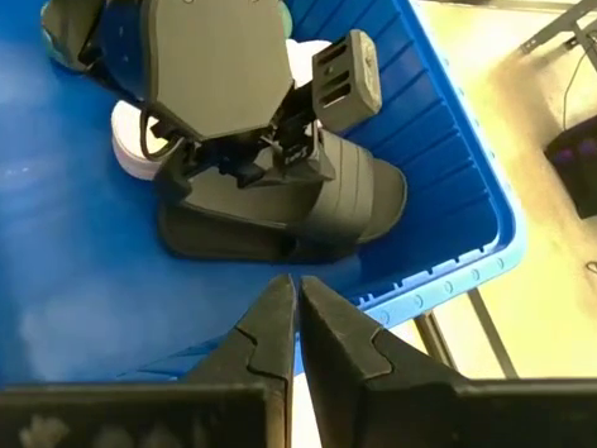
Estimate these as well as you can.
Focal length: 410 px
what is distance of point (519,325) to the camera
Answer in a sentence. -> It's about 188 centimeters away.
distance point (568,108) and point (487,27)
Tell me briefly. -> About 71 centimeters apart.
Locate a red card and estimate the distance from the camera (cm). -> I don't see any red card in this image.
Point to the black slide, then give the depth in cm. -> (338,196), 35 centimeters
